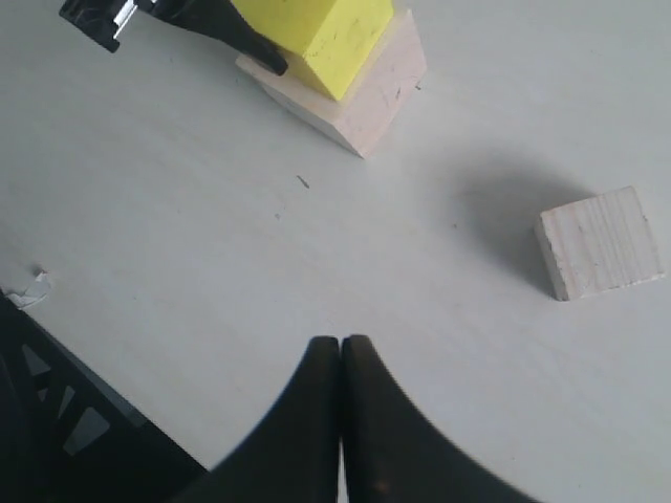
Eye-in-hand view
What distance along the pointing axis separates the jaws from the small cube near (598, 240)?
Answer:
15.6 centimetres
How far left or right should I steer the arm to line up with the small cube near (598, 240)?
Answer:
14.1 centimetres to the right
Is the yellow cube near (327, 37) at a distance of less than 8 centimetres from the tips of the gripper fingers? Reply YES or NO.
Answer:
NO
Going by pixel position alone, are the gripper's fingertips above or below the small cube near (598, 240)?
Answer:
below
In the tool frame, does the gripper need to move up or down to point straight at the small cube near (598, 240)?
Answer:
down
